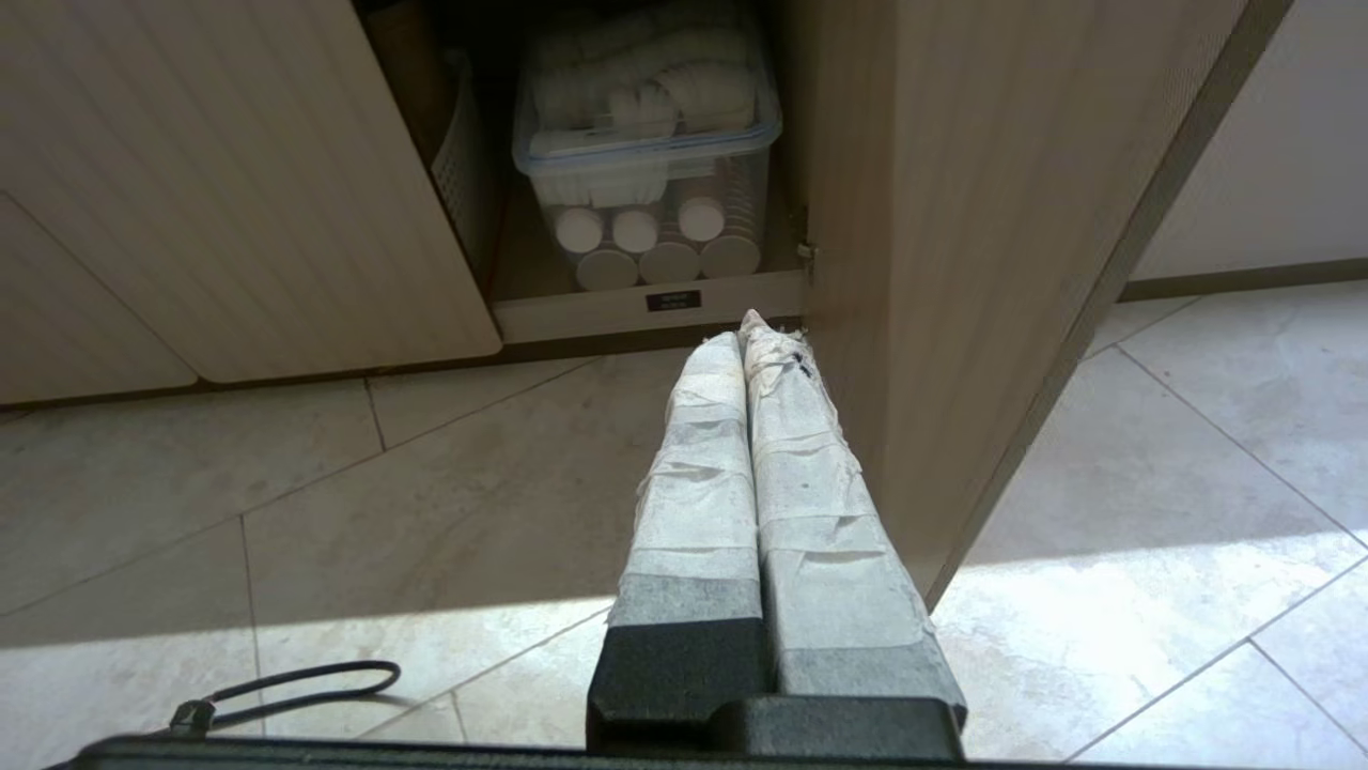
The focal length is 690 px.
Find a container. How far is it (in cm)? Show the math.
Location: (648, 121)
Opposite edges: (513, 155), (780, 130)
Span in the image = sqrt((780 - 513)^2 + (155 - 130)^2) = 268 px
Real span: about 29.5 cm
Distance = focal length * real span / span in the image = 690 * 29.5 / 268 = 76.0 cm
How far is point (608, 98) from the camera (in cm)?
82.5
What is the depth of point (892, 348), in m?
0.576
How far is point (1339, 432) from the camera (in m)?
0.790
